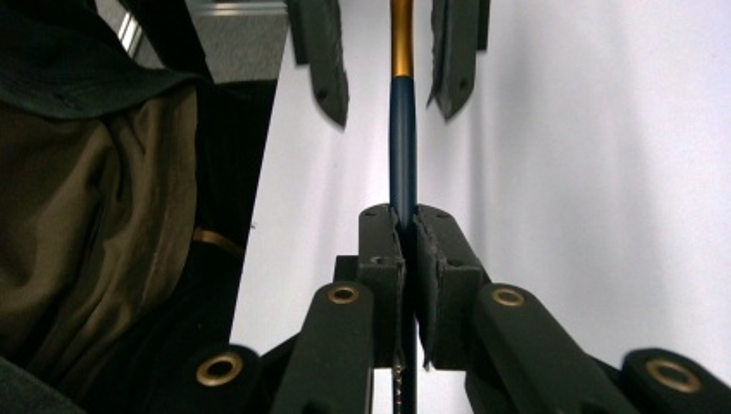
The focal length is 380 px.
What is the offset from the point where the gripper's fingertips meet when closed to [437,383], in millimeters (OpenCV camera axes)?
(24, 75, 60)

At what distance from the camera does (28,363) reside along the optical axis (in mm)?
234

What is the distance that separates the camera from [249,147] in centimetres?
36.8

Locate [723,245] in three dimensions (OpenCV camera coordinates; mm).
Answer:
(173, 19, 180)

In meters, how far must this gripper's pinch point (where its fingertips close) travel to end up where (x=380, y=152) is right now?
0.12

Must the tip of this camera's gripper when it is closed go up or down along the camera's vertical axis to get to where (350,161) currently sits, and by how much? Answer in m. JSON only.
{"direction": "up", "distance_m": 0.034}

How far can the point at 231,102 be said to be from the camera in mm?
393

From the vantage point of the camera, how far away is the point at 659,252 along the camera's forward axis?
0.598 ft

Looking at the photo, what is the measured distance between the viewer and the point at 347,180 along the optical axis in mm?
217

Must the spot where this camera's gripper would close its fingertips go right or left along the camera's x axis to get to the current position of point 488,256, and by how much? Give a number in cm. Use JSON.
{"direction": "right", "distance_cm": 5.4}

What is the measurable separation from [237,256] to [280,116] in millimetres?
142

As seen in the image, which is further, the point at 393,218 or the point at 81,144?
the point at 81,144

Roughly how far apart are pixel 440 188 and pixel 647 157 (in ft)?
0.37

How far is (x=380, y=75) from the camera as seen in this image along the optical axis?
24.2 centimetres

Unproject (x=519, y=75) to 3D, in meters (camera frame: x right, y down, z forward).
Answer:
(0.095, -0.081, 0.230)

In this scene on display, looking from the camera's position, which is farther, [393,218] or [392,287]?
[393,218]

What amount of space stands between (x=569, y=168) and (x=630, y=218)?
38 mm

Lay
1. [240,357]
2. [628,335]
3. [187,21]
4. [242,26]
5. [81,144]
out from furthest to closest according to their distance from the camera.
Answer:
[242,26] → [187,21] → [81,144] → [628,335] → [240,357]

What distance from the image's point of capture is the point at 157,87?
334mm

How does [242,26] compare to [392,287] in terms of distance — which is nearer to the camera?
[392,287]

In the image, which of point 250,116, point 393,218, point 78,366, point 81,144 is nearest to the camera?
point 393,218

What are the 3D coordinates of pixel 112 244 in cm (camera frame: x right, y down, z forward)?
(-18.3, 2.7, 26.9)

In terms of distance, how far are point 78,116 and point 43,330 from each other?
0.15 metres

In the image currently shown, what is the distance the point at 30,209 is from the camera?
0.24 metres

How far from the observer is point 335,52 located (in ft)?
0.36

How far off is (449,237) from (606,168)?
160 millimetres

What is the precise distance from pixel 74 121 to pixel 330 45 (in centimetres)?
27.0
